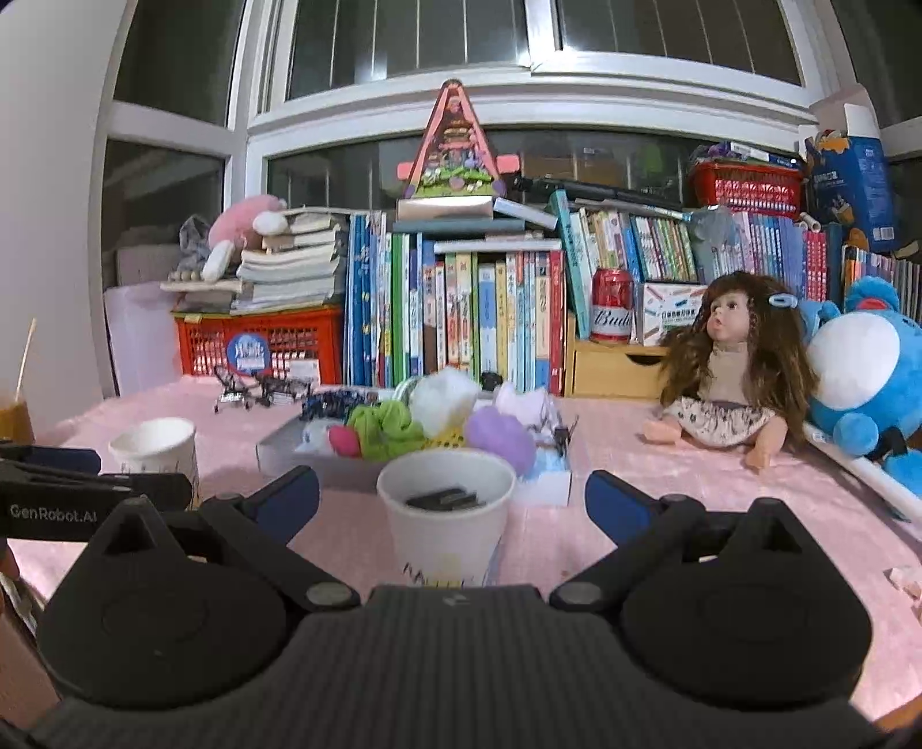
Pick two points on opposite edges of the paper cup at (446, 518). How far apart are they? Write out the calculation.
Real size ≈ 6.0 cm
Edges: (388, 518), (506, 518)
Size in pixels = 506 - 388 = 118 px
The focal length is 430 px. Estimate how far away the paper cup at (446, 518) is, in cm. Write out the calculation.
Depth = focal length × real size / size in pixels = 430 × 6.0 / 118 = 21.9 cm
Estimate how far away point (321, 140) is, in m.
0.851
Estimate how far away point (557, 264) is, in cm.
63.7
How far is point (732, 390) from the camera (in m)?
0.443
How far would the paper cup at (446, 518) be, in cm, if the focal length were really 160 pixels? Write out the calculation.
Depth = focal length × real size / size in pixels = 160 × 6.0 / 118 = 8.1 cm
